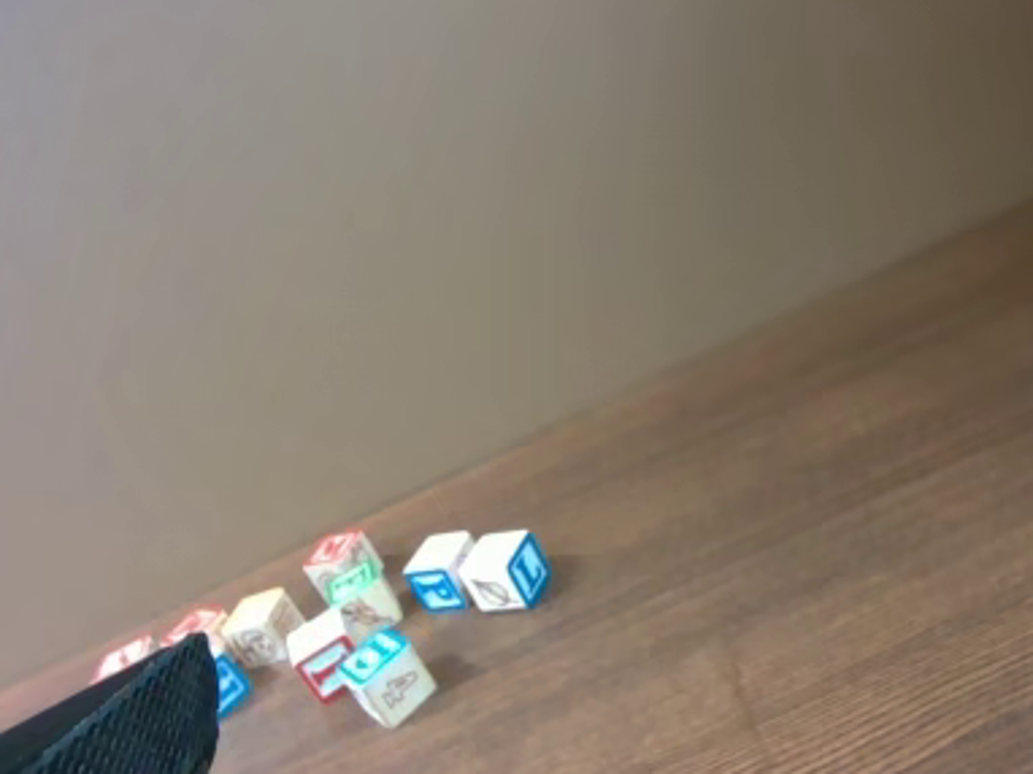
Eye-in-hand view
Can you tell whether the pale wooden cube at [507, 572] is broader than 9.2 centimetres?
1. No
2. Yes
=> 1
